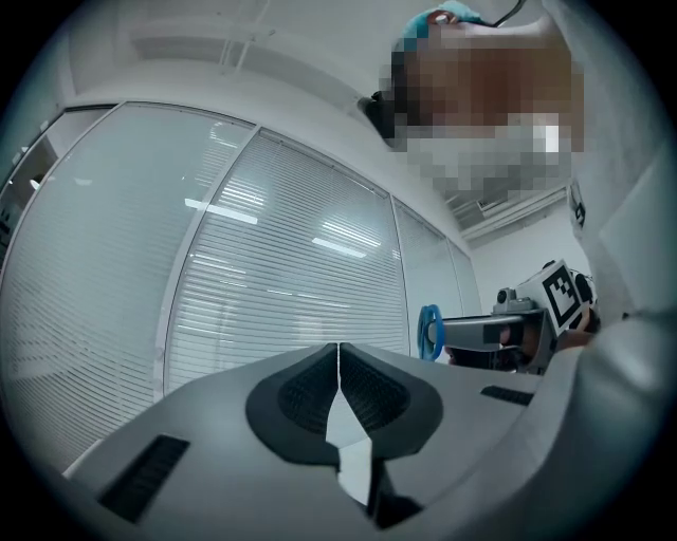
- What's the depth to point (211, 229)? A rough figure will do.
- 48 cm
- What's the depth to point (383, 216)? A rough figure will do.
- 111 cm
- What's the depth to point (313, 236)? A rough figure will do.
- 73 cm
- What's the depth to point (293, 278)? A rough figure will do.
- 61 cm
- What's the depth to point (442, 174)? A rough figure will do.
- 220 cm
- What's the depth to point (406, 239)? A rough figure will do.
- 119 cm
